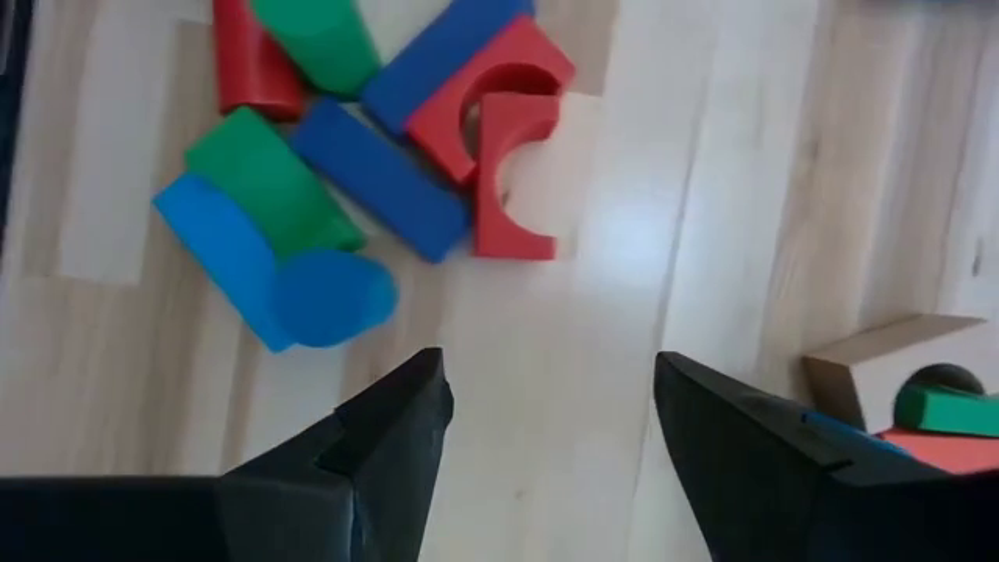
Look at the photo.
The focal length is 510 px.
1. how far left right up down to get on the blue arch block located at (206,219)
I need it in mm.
126 mm to the left, 12 mm up
